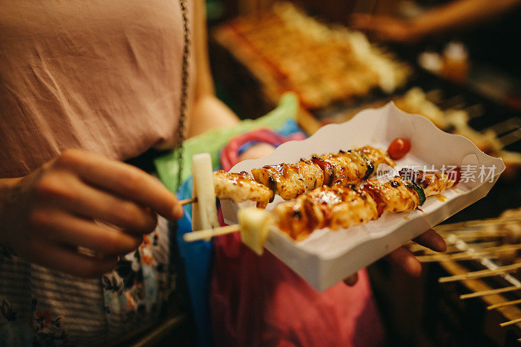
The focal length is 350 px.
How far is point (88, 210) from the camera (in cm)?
19.0
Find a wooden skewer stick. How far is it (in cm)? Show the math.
Position in the image: (210, 233)
Edges: (183, 238), (239, 227)
Size in pixels = sqrt((239 - 183)^2 + (238 - 227)^2) = 57 px
Actual size: about 3.5 cm
Distance from the camera = focal length * actual size / size in pixels = 350 * 3.5 / 57 = 21.5 cm
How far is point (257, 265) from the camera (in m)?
0.32
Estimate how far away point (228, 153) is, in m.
0.34
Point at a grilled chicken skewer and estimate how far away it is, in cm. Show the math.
Position in the image: (335, 206)
Edges: (186, 239), (454, 179)
Size in pixels = sqrt((454 - 186)^2 + (239 - 179)^2) = 275 px
Actual size: about 20.2 cm
Distance from the camera = focal length * actual size / size in pixels = 350 * 20.2 / 275 = 25.7 cm
